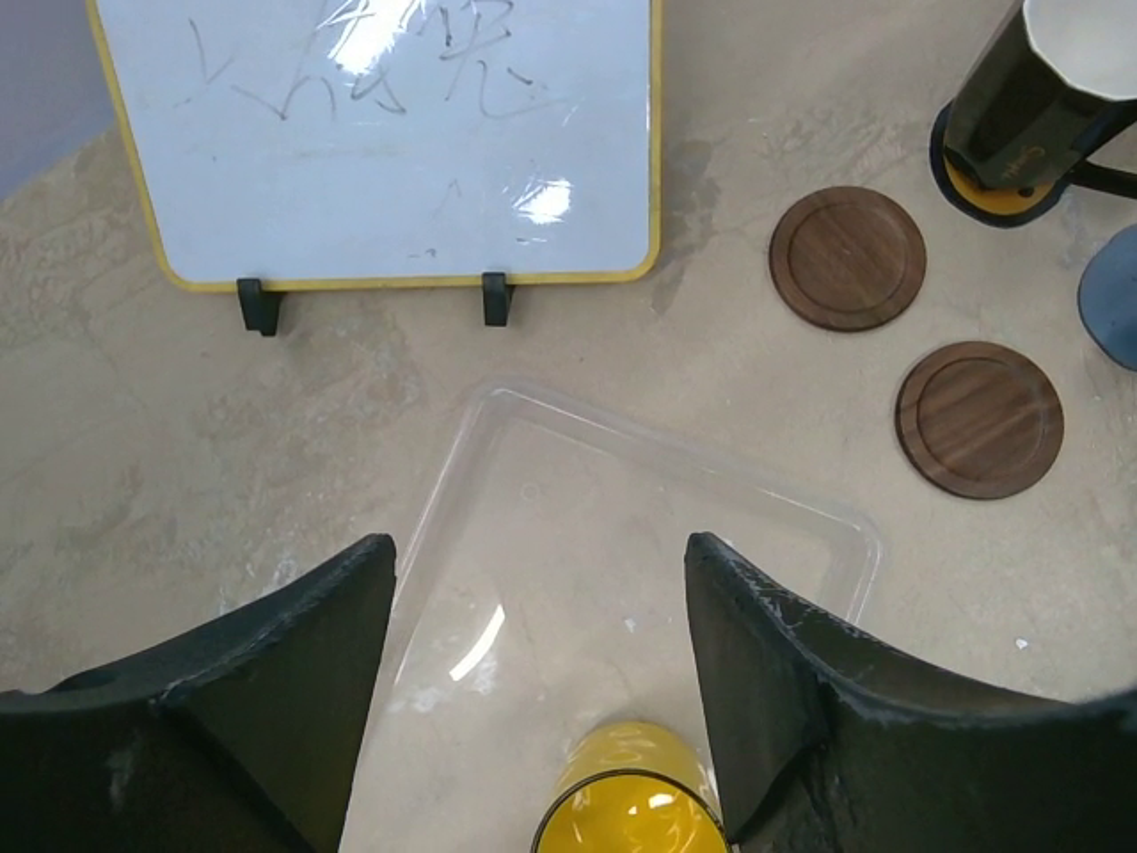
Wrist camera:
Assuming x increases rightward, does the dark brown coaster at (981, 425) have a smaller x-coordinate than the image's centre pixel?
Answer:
no
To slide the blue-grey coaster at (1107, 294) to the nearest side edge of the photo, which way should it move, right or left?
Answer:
right
